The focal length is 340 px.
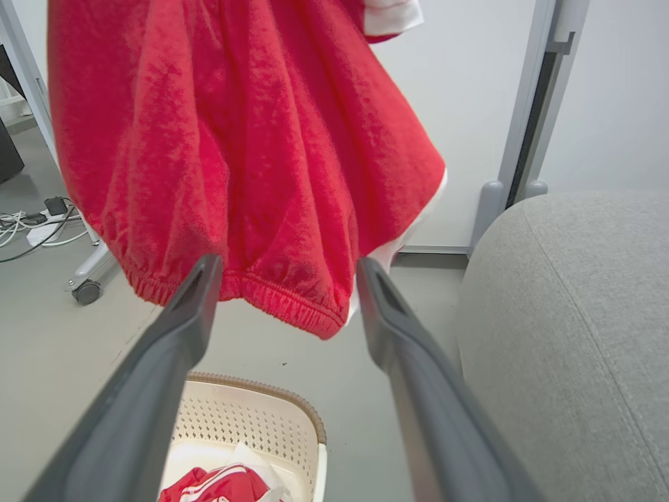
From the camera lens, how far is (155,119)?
11.7cm

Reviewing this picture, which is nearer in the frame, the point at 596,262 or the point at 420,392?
the point at 420,392

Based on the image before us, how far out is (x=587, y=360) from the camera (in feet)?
0.873

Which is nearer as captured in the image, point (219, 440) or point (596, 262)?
point (596, 262)

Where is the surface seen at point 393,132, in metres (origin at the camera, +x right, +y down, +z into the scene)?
(0.026, -0.053, 0.157)

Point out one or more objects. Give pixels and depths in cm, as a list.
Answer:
- hanging red cloth (238,139): 13.9 cm
- basket (267,388): 42.7 cm

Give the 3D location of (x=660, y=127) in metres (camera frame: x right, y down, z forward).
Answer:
(0.572, -0.217, 0.634)

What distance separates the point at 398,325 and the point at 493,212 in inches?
29.76

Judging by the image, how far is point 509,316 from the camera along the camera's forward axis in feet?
1.193

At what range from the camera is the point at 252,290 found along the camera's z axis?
0.454 ft

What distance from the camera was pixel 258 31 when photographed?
0.417 ft

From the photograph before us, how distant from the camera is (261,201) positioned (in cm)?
14.0

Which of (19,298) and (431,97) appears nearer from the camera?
(431,97)

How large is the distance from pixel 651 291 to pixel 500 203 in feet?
1.602

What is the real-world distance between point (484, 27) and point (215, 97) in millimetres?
605

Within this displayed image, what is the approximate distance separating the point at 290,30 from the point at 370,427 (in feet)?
1.846

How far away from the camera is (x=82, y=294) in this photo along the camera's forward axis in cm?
76.9

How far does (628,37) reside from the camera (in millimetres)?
561
